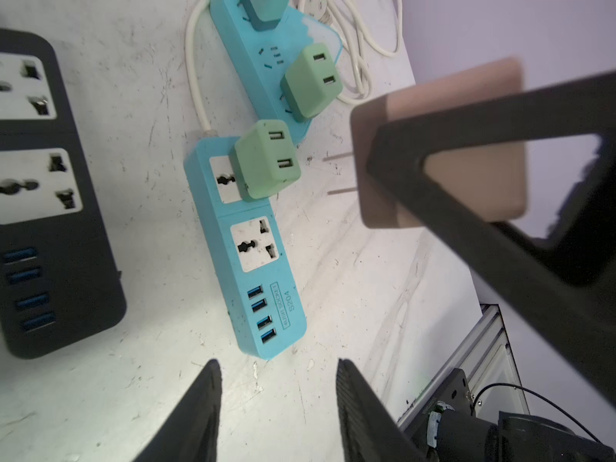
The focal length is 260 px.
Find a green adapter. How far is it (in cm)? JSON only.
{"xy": [265, 164], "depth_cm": 16.8}
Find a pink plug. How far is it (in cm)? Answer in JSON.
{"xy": [480, 188], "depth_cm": 7.2}
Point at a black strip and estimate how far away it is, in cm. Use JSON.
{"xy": [52, 240], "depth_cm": 13.2}
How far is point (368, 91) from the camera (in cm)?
37.9
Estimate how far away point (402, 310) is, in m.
0.34
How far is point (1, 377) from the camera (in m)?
0.13
